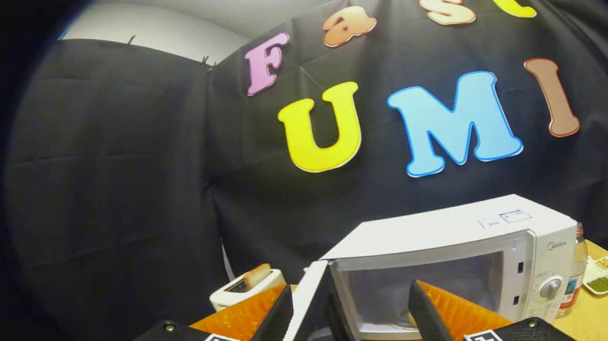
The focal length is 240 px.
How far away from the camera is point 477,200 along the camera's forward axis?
504 millimetres

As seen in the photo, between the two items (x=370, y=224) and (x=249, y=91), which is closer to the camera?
(x=370, y=224)

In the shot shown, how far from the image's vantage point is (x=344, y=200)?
71.3 centimetres

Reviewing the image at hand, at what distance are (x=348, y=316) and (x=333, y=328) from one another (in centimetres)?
3.5

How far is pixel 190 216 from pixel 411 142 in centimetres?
84.6

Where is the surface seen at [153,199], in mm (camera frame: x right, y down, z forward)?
(-571, 101, 749)

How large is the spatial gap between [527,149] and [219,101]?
47.14 inches

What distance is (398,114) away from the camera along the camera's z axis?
63.3 cm

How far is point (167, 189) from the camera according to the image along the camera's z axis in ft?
2.644

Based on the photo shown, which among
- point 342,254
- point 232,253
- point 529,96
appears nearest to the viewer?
point 342,254

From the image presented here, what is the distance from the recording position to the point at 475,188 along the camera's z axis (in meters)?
0.509

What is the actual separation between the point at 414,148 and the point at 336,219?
342 millimetres

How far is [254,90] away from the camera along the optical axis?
37.46 inches

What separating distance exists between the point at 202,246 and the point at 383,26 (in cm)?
116.6

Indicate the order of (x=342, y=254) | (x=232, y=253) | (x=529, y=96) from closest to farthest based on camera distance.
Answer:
(x=342, y=254) → (x=529, y=96) → (x=232, y=253)

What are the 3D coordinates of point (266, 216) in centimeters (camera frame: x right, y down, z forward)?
(-14.4, 19.0, 85.2)

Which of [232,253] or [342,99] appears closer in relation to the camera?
[342,99]

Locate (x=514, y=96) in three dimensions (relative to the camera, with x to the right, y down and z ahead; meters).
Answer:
(0.558, -0.264, 0.432)

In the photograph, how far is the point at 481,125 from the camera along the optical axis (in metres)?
0.495

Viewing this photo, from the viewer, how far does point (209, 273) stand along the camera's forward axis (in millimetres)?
827

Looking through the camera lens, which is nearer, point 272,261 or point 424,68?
point 424,68

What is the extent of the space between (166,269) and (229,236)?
12.79 inches

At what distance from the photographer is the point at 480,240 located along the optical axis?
8.50 inches
